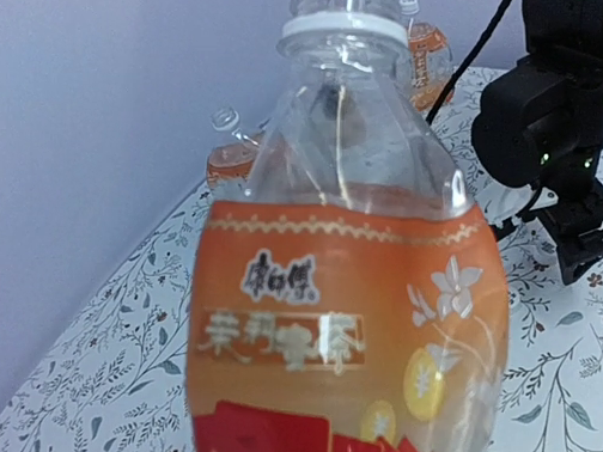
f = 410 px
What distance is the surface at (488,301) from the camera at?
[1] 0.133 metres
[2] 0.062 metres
[2] 0.062 metres
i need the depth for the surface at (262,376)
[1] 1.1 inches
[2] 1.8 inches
[2] 1.8 inches
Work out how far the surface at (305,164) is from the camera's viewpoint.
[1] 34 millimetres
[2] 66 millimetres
[2] 66 millimetres
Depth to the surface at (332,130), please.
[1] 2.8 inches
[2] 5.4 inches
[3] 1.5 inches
[1] 2.8 inches
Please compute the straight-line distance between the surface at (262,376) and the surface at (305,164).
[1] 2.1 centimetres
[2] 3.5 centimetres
[2] 3.5 centimetres
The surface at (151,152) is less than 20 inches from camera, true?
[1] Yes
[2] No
[2] No
